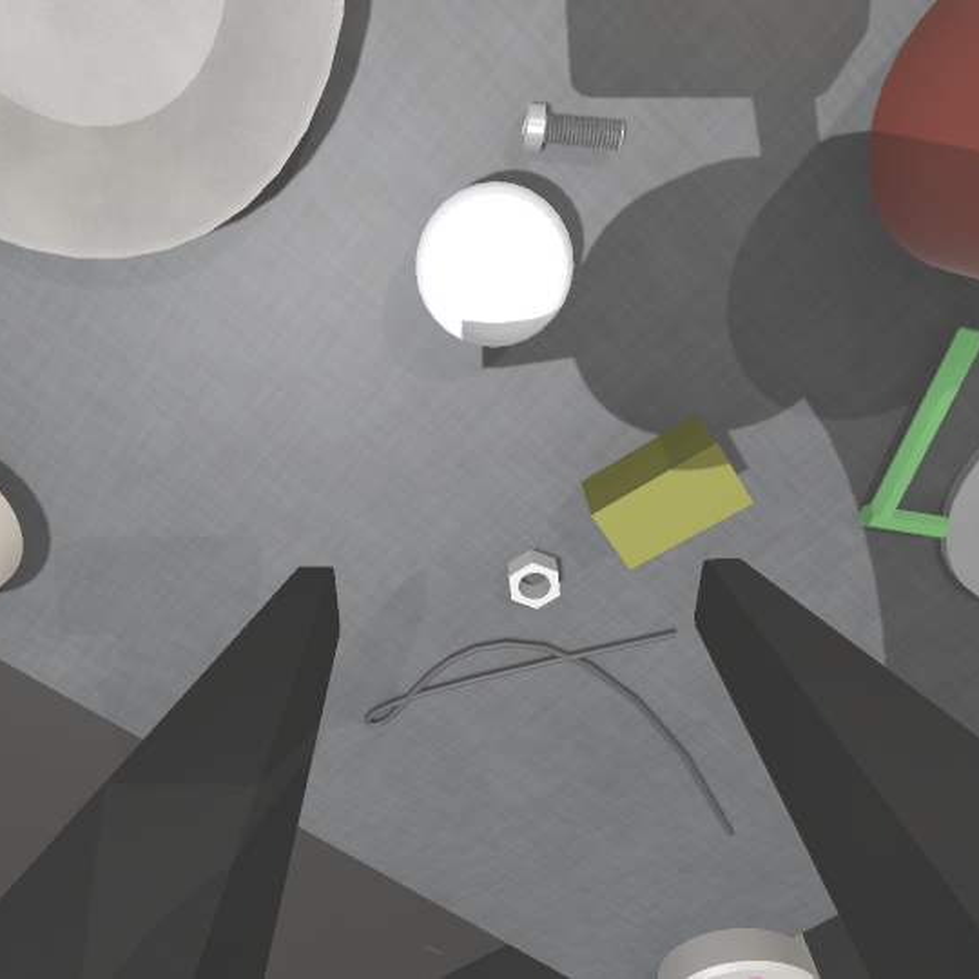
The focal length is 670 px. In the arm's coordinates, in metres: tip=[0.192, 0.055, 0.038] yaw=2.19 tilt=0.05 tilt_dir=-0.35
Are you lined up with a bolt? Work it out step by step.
Bolt: at (568, 131)
Spot straight below the gripper: (499, 370)
Error right in the image ~ 0.018 m
Error up in the image ~ 0.074 m
Image right, in the arm's axes = (cos(yaw), sin(yaw)) = (cos(2.19), sin(2.19)) = (-0.580, 0.814)
Image up, in the arm's axes = (-sin(yaw), cos(yaw)) = (-0.814, -0.580)
Move = error right * image right + error up * image up = 0.018 * (-0.580, 0.814) + 0.074 * (-0.814, -0.580) = (-0.071, -0.028) m
New position = tip + move = (0.192, 0.055) + (-0.071, -0.028) = (0.121, 0.027) m
Distance to move = sqrt((-0.071)**2 + (-0.028)**2) = 0.076 m
Lined up (within 0.02 m)? 0.076 >= 0.02, so no
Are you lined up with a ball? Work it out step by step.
Ball: at (494, 263)
Spot straight below the gripper: (499, 370)
Error right in the image ~ -0.003 m
Error up in the image ~ 0.043 m
Image right, in the arm's axes = (cos(yaw), sin(yaw)) = (cos(2.19), sin(2.19)) = (-0.580, 0.814)
Image up, in the arm's axes = (-sin(yaw), cos(yaw)) = (-0.814, -0.580)
Move = error right * image right + error up * image up = -0.003 * (-0.580, 0.814) + 0.043 * (-0.814, -0.580) = (-0.033, -0.027) m
New position = tip + move = (0.192, 0.055) + (-0.033, -0.027) = (0.159, 0.028) m
Distance to move = sqrt((-0.033)**2 + (-0.027)**2) = 0.043 m
Lined up (within 0.02 m)? 0.043 >= 0.02, so no
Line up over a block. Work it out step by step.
Block: at (664, 492)
Spot straight below the gripper: (499, 370)
Error right in the image ~ 0.055 m
Error up in the image ~ -0.034 m
Image right, in the arm's axes = (cos(yaw), sin(yaw)) = (cos(2.19), sin(2.19)) = (-0.580, 0.814)
Image up, in the arm's axes = (-sin(yaw), cos(yaw)) = (-0.814, -0.580)
Move = error right * image right + error up * image up = 0.055 * (-0.580, 0.814) + (-0.034) * (-0.814, -0.580) = (-0.004, 0.064) m
New position = tip + move = (0.192, 0.055) + (-0.004, 0.064) = (0.188, 0.119) m
Distance to move = sqrt((-0.004)**2 + 0.064**2) = 0.064 m
Lined up before the move (within 0.02 m)? 0.064 >= 0.02, so no
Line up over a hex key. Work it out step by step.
Hex key: at (920, 443)
Spot straight below the gripper: (499, 370)
Error right in the image ~ 0.148 m
Error up in the image ~ -0.025 m
Image right, in the arm's axes = (cos(yaw), sin(yaw)) = (cos(2.19), sin(2.19)) = (-0.580, 0.814)
Image up, in the arm's axes = (-sin(yaw), cos(yaw)) = (-0.814, -0.580)
Move = error right * image right + error up * image up = 0.148 * (-0.580, 0.814) + (-0.025) * (-0.814, -0.580) = (-0.065, 0.135) m
New position = tip + move = (0.192, 0.055) + (-0.065, 0.135) = (0.127, 0.190) m
Distance to move = sqrt((-0.065)**2 + 0.135**2) = 0.150 m
Lined up before the move (within 0.02 m)? 0.150 >= 0.02, so no
